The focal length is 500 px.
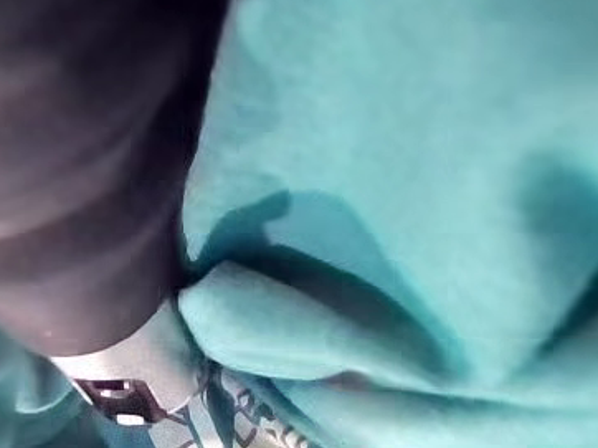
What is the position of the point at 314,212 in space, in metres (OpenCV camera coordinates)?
(0.002, -0.002, 0.067)

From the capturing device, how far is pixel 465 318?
0.210 feet

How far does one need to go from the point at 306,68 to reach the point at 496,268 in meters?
0.030

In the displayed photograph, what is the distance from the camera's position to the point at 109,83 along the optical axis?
2.10 inches

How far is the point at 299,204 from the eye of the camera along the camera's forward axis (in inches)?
2.65

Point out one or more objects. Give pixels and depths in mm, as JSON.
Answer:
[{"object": "teal garment", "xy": [486, 58], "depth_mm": 48}]

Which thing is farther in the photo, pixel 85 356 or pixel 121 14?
pixel 85 356

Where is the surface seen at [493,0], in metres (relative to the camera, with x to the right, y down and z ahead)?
(0.016, -0.019, 0.045)

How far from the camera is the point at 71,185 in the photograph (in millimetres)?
59

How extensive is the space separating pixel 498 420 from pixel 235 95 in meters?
0.053

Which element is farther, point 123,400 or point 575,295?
point 123,400

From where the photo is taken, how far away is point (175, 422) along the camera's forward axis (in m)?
0.096

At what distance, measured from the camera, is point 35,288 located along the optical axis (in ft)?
0.212

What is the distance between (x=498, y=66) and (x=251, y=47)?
0.025 m

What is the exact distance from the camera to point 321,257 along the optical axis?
0.070 metres

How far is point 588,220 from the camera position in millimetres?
55

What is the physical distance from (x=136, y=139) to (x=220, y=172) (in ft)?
0.040
